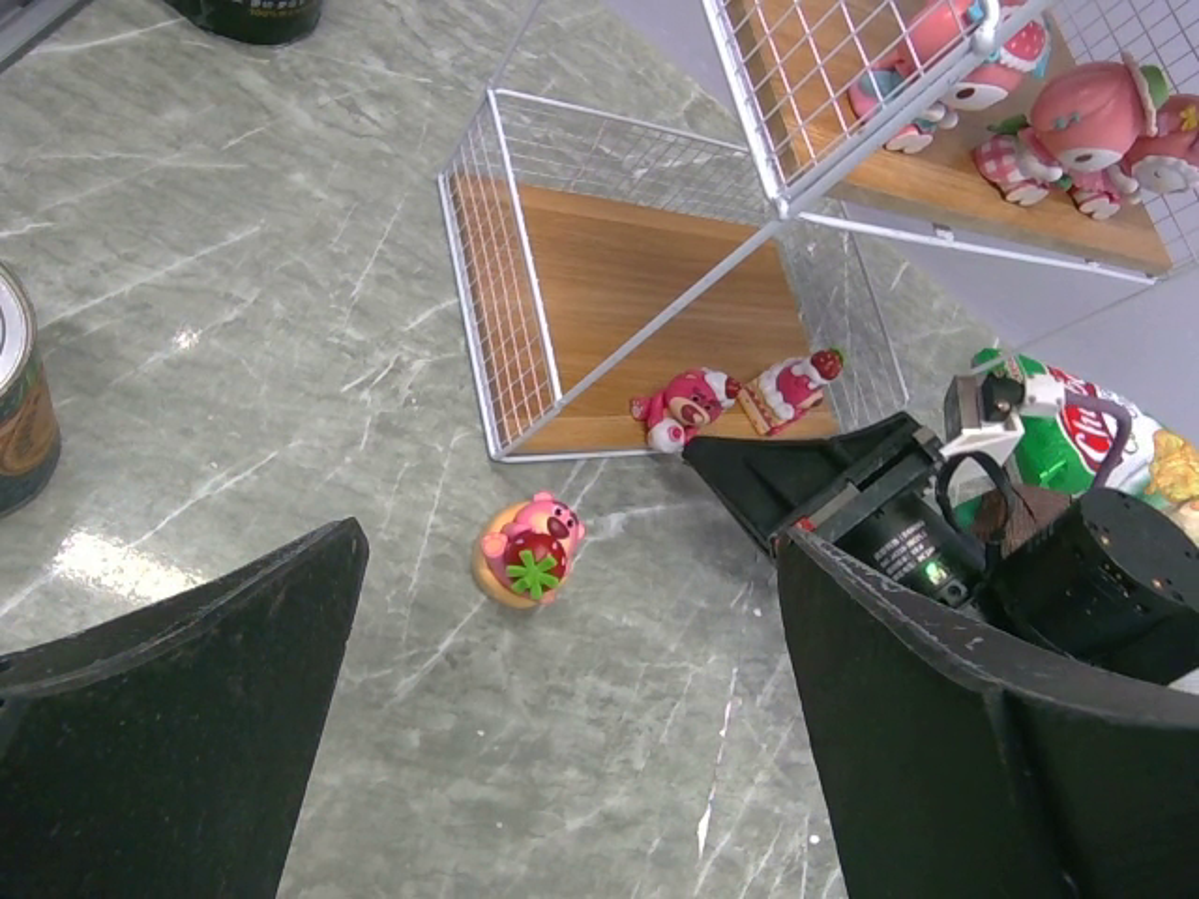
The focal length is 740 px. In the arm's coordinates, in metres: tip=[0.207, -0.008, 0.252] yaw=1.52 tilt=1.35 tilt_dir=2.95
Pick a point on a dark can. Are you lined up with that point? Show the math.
Dark can: at (30, 441)
Where the gripper would land if it went straight down: (304, 673)
Offset right in the image ≈ -0.120 m
Offset up in the image ≈ 0.067 m
Image right, in the arm's axes = (cos(yaw), sin(yaw)) = (cos(1.52), sin(1.52)) = (0.051, 0.999)
Image up, in the arm's axes = (-sin(yaw), cos(yaw)) = (-0.999, 0.051)
Move = offset right * image right + offset up * image up = -0.120 * (0.051, 0.999) + 0.067 * (-0.999, 0.051) = (-0.073, -0.116) m
Target = tip + move = (0.207, -0.008) + (-0.073, -0.116) = (0.134, -0.124) m
Distance to move = sqrt((-0.073)^2 + (-0.116)^2) = 0.137 m
Lined up (within 0.02 m)? 0.137 >= 0.02, so no
